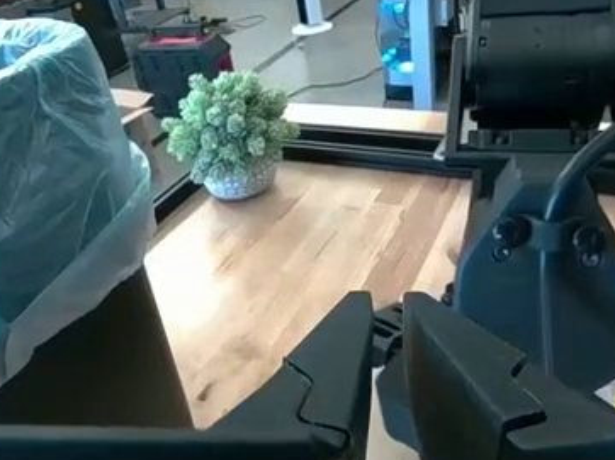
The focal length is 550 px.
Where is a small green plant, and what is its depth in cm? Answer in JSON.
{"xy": [231, 131], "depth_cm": 59.7}
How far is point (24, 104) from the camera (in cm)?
21.0
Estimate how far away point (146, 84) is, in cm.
273.8
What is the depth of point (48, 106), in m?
0.22
